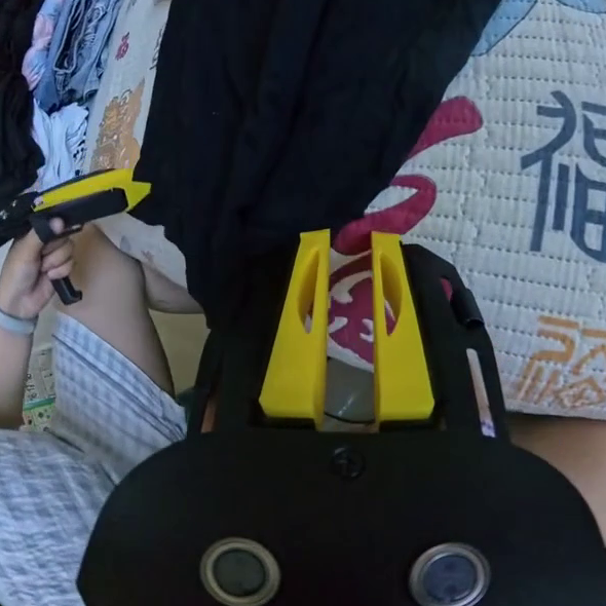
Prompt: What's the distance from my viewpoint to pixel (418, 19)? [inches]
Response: Its depth is about 4.0 inches.

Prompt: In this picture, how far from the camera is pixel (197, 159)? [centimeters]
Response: About 22.0 centimeters from the camera.

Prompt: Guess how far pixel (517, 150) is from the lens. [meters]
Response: It's about 0.106 meters away.

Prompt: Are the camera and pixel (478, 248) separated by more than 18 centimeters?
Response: no

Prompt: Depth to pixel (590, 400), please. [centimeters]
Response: Looks like 10.9 centimeters.

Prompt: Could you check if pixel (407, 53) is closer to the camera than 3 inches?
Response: no

